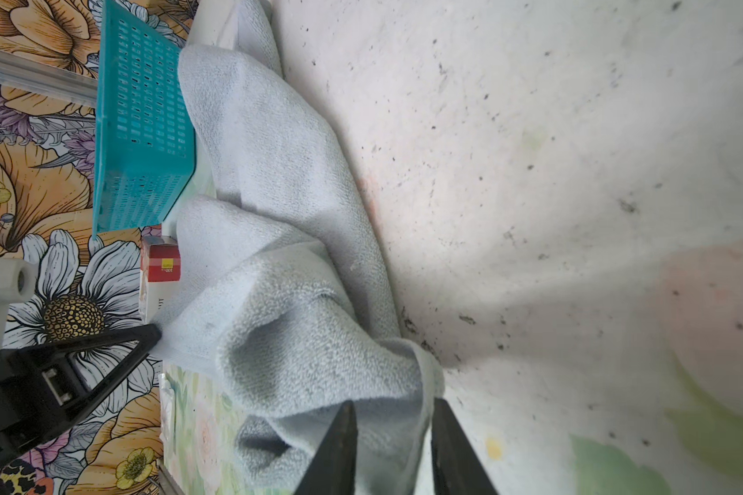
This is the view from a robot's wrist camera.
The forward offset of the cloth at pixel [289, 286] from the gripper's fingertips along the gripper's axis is 5.2 centimeters.
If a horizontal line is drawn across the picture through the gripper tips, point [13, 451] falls below it.
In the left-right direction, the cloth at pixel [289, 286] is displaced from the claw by 4.6 centimeters left.
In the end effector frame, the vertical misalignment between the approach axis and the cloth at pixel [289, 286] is 1.1 centimeters up.
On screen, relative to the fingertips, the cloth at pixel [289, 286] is higher.
